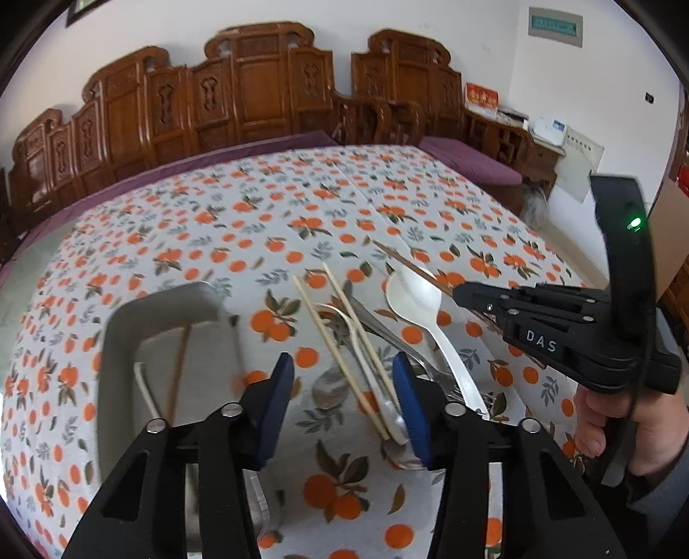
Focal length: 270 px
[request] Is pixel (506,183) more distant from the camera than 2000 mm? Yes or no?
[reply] No.
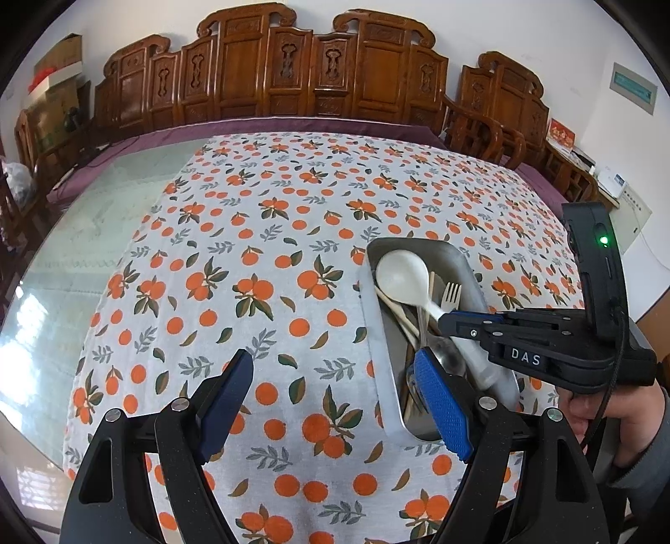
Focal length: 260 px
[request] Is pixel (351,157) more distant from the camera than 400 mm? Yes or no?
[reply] Yes.
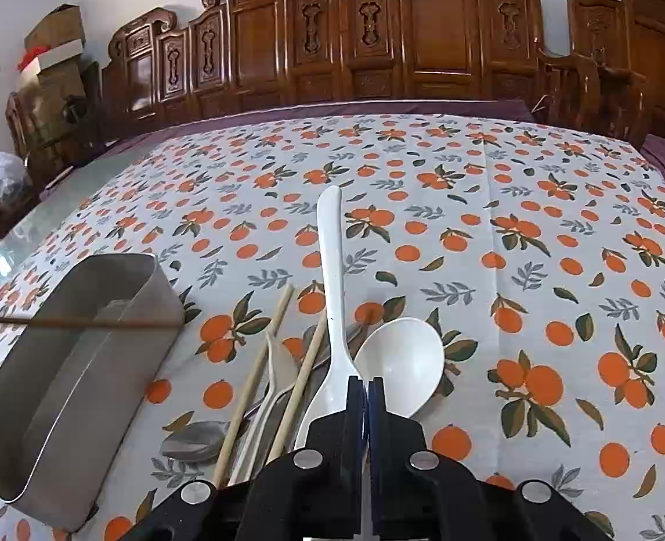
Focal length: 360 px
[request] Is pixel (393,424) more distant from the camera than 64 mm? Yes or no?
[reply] Yes.
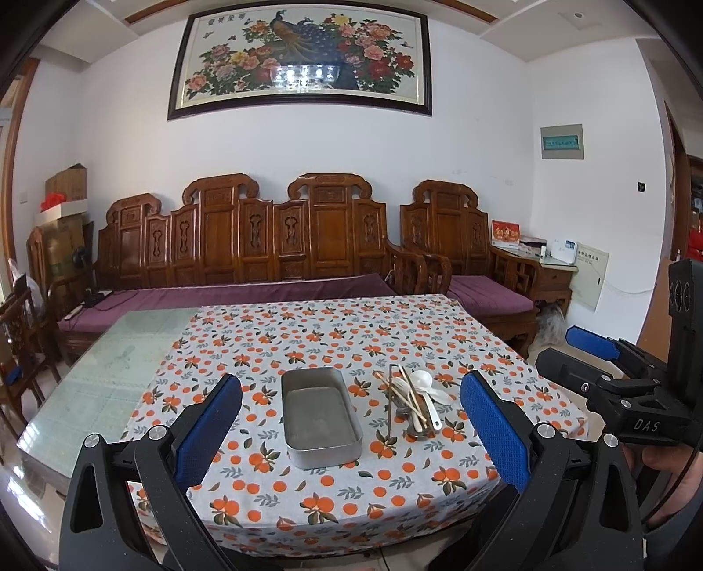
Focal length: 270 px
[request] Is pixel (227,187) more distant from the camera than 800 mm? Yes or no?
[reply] Yes.
